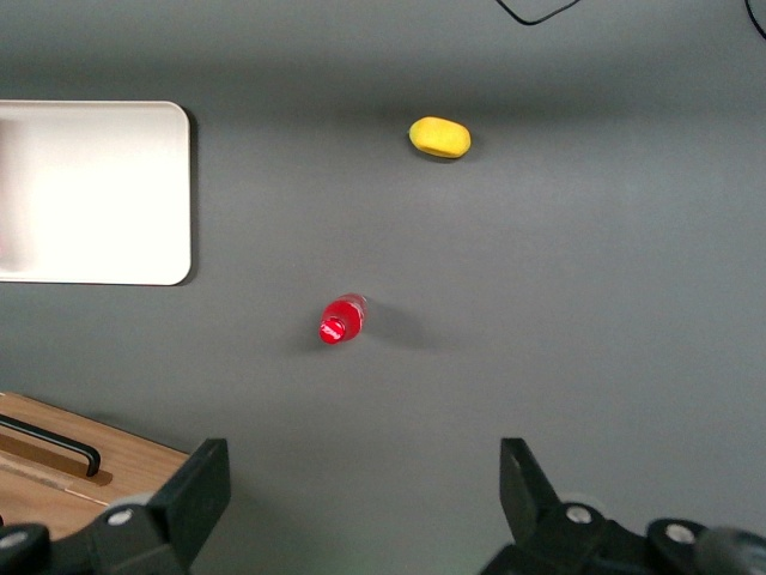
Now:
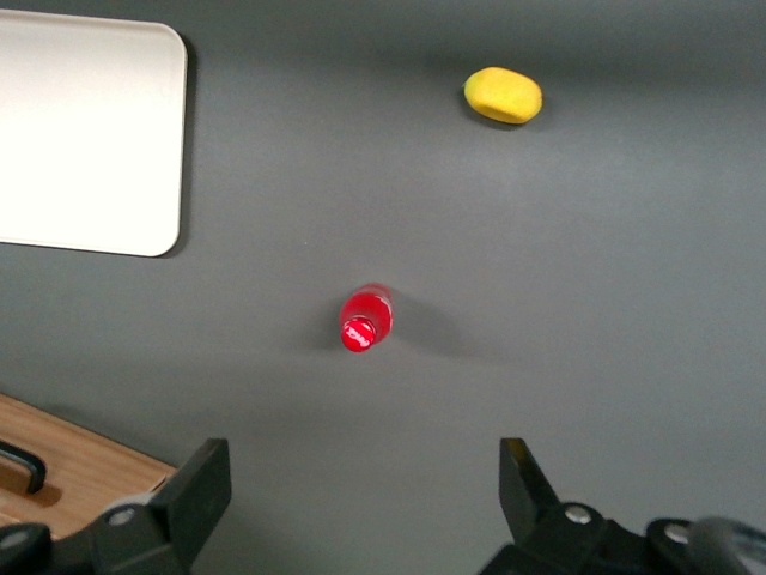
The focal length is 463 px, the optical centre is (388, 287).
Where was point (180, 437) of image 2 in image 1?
[200, 432]
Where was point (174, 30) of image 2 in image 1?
[178, 105]
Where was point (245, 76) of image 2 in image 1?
[236, 136]
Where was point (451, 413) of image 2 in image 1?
[422, 396]
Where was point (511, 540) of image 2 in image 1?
on the gripper
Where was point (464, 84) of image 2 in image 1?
[409, 131]
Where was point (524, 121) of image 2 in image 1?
[459, 156]
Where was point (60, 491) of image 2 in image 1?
[111, 475]
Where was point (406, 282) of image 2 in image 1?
[376, 290]
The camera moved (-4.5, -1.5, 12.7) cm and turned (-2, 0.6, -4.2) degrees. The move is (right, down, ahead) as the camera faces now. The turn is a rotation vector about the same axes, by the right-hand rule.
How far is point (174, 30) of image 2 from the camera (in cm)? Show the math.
Match in image 1: (178, 105)
Lens distortion: small
Without the rotation = (178, 105) rotated by (2, -0.6, 4.2) degrees = (184, 70)
Shift in y = 70 - 30 = 40 px
Pixels from centre = 70 - 287 = -217 px
Depth = (focal length * move down - pixels from centre * move ahead) / shift = (463 * (-1.5) - (-217) * 12.7) / 40 = (-694.5 - (-2755.9)) / 40 = 2061.4 / 40 = 51.5 cm
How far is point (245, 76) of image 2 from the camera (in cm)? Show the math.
Match in image 1: (236, 136)
Lens distortion: small
Without the rotation = (236, 136) rotated by (2, -0.6, 4.2) degrees = (241, 106)
Shift in y = 106 - 76 = 30 px
Pixels from centre = 106 - 287 = -181 px
Depth = (focal length * move down - pixels from centre * move ahead) / shift = (463 * (-1.5) - (-181) * 12.7) / 30 = (-694.5 - (-2298.7)) / 30 = 1604.2 / 30 = 53.5 cm
